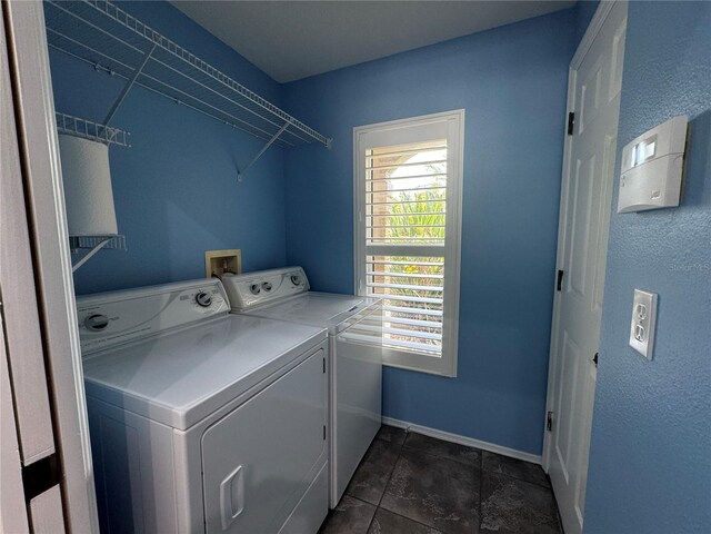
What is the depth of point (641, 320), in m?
0.629
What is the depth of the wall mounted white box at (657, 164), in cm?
57.6
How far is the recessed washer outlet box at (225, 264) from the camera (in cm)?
188.7
